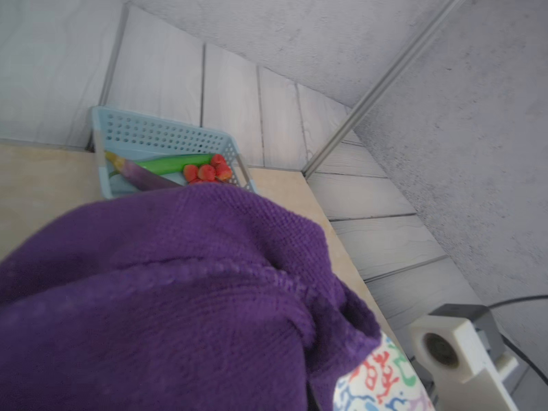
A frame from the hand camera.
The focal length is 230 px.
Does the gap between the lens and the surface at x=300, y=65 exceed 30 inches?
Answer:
no
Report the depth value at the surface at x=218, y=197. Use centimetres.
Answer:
The surface at x=218, y=197 sits about 6.7 centimetres away.
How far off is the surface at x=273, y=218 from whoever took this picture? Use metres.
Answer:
Close to 0.069 metres.
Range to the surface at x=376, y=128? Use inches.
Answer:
It's roughly 29.6 inches from the lens.
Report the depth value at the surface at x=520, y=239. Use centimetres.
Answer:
The camera is 54.6 centimetres from the surface at x=520, y=239.
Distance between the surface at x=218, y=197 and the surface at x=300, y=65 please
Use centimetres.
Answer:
Estimated: 59.8 centimetres.
